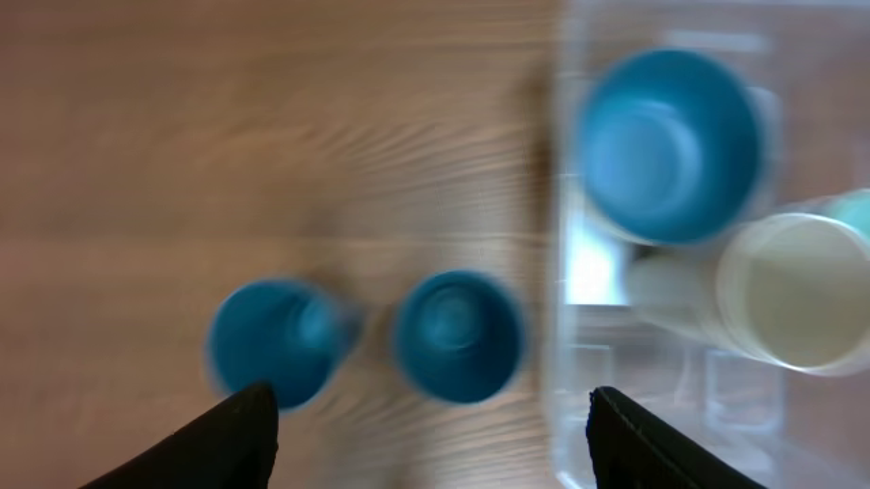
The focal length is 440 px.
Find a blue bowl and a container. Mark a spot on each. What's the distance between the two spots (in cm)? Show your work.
Blue bowl: at (672, 128), depth ≈ 43.1 cm
Container: at (778, 419), depth ≈ 44.4 cm
Gap across the image ≈ 31.4 cm
Depth gap = 44.4 - 43.1 = 1.3 cm
Total distance = √(gap across the image² + depth gap²) = √(31.4² + 1.3²) = 31.4 cm
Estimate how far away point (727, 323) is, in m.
0.271
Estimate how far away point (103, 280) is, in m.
0.465
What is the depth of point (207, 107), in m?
0.481
